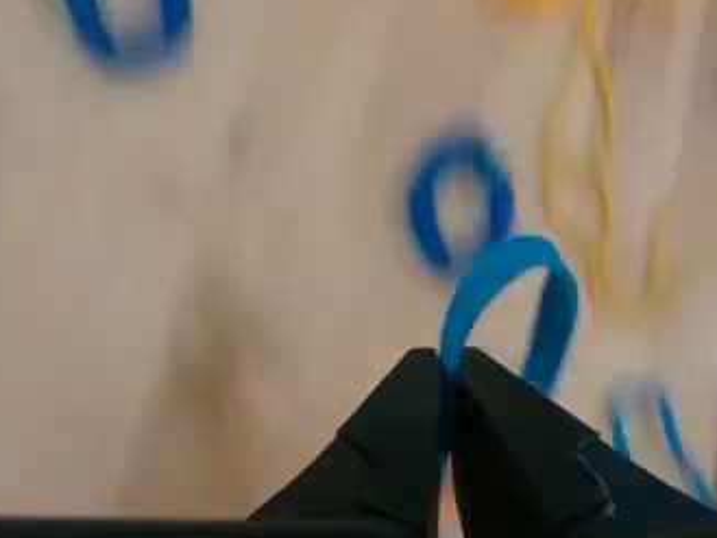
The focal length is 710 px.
Measured from the camera, the surface at (683, 208) sits behind the surface at (384, 447) by 9 inches.
Measured from the camera, the surface at (613, 316) sits behind the surface at (81, 314) by 2 inches.
The 3D distance between the surface at (476, 92) and the surface at (683, 208) comes to 4 inches.
